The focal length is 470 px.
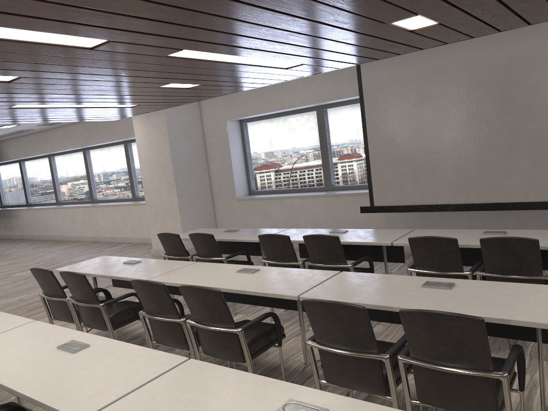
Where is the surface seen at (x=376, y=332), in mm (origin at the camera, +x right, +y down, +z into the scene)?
(919, 1133, 4257)

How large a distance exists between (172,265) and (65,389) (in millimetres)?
2295

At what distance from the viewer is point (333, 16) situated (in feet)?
9.25

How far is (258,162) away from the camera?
28.9 feet

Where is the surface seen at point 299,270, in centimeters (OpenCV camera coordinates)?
(20, 50, 366)

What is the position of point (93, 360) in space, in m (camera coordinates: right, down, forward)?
(-0.91, 0.79, 2.41)

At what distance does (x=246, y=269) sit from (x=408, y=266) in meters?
3.12

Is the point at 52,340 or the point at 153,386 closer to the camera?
the point at 153,386

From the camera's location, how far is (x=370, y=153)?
20.7ft

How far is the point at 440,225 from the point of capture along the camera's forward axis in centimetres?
655

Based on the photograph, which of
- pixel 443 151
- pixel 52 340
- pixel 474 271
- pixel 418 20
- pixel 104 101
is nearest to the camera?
pixel 52 340

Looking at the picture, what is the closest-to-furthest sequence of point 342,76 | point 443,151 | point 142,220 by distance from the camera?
point 443,151, point 342,76, point 142,220

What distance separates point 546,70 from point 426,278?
3.26 metres

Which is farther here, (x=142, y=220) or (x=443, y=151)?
(x=142, y=220)

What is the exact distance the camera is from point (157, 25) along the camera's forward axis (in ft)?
8.38

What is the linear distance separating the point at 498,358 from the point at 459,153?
11.6ft

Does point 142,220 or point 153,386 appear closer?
point 153,386

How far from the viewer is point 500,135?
533cm

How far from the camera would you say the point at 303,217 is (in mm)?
7909

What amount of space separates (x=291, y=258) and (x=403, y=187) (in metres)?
2.30

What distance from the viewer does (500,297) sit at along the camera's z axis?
8.49 feet

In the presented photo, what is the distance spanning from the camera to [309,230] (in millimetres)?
5287

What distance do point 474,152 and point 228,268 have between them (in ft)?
10.9
